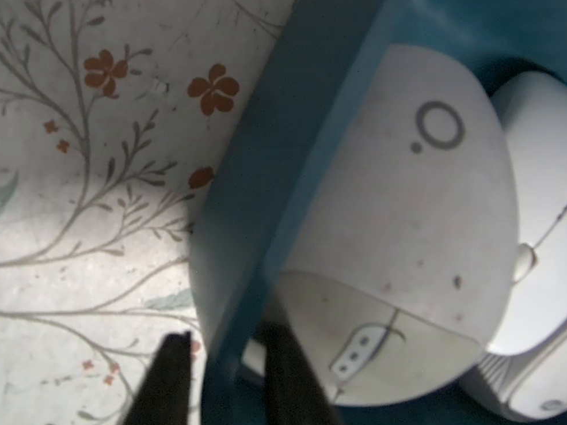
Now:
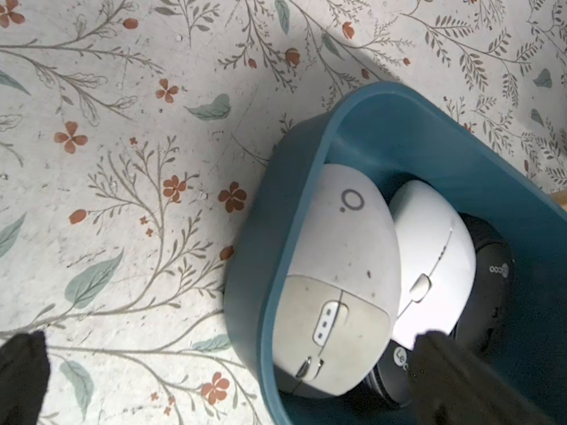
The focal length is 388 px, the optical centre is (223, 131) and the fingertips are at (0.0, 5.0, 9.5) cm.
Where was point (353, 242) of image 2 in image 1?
[433, 219]
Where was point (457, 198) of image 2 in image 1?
out of view
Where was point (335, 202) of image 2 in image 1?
[402, 131]
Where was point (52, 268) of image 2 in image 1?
out of view
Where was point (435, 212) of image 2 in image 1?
[565, 134]
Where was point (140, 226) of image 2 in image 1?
[45, 135]
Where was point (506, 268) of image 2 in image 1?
out of view
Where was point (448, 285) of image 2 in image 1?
[565, 260]
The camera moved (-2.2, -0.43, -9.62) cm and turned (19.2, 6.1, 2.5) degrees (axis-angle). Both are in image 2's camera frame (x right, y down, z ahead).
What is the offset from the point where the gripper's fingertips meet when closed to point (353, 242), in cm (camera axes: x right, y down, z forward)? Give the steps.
In image 1: (433, 219)
Lens distortion: small
Without the rotation = (433, 219) rotated by (-19.2, -6.1, -2.5) degrees = (414, 354)
Shift in y = 354 - 242 = 112 px
Pixels from centre = 354 - 131 = 223 px
Depth = (focal length * move down - pixels from centre * move ahead) / shift = (388 * (-0.43) - 223 * (-9.62)) / 112 = (-166.84 - (-2145.26)) / 112 = 1978.42 / 112 = 17.7 cm
Right of the camera: about 5.9 cm
Down from the camera: about 4.7 cm
From the fingertips = (right, down, depth) - fingertips = (5.9, 4.7, 17.7) - (0.0, 5.0, 9.5) = (5.9, -0.3, 8.2) cm
Between the fingers? no
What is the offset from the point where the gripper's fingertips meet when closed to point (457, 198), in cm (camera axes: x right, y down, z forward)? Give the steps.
In image 1: out of view, so can't triangulate
Depth by eye: about 27.9 cm
Right of the camera: about 16.8 cm
Down from the camera: about 4.5 cm
From the fingertips = (right, down, depth) - fingertips = (16.8, 4.5, 27.9) - (0.0, 5.0, 9.5) = (16.8, -0.5, 18.4) cm
Between the fingers? no
